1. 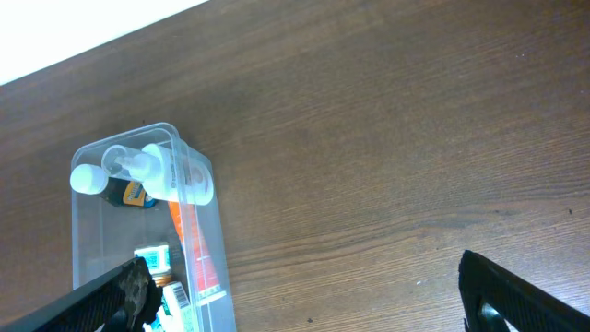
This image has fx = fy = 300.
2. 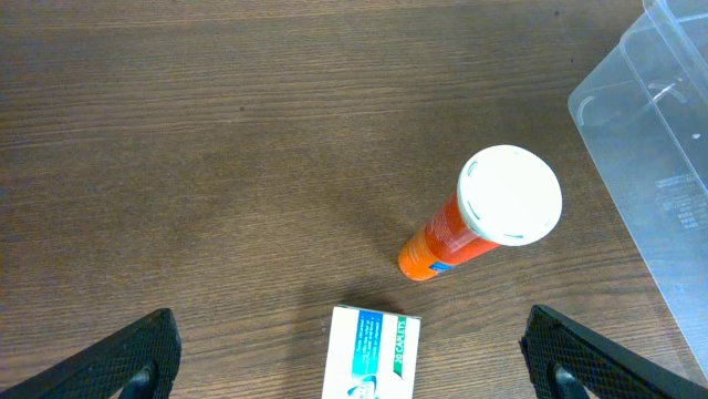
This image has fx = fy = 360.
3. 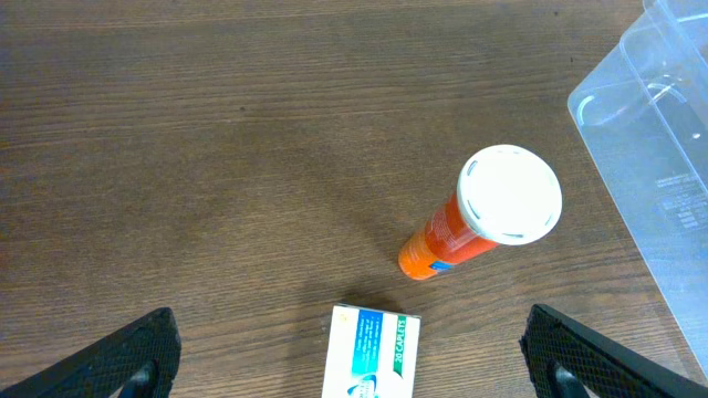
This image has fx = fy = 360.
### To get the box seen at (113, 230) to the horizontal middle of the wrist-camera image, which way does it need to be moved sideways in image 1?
right

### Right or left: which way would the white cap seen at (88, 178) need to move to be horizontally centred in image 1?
right

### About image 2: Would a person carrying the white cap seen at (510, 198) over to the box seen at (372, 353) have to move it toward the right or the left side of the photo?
left

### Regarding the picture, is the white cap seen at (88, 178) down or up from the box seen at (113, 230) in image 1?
up

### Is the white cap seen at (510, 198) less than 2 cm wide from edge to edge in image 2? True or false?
False.

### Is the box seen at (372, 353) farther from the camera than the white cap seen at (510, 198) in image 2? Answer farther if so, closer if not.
farther

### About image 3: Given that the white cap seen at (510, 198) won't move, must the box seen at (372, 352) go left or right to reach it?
right

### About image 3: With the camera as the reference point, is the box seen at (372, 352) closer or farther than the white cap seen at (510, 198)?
farther

